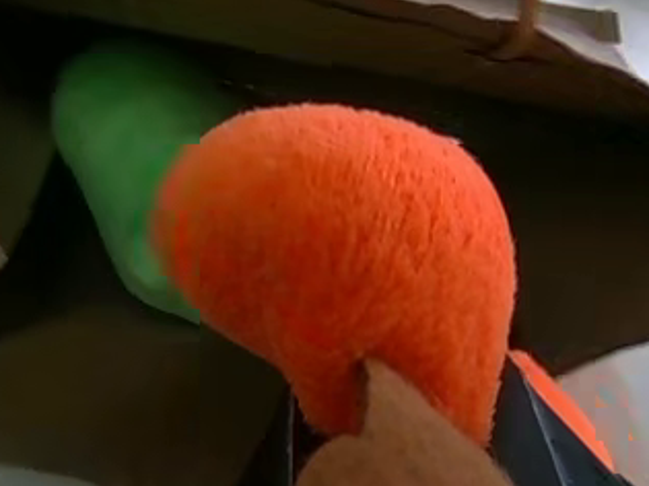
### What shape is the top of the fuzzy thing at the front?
Rounded, like a dome

### Estimate the camera's range to the surface at (219, 206). (Unit: inches) Leave out the unit.
3.0

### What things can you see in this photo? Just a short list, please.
Fuzzy orange object, green object, cardboard box, dark gripper parts

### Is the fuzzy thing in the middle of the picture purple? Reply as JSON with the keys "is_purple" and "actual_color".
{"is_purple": false, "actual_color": "orange"}

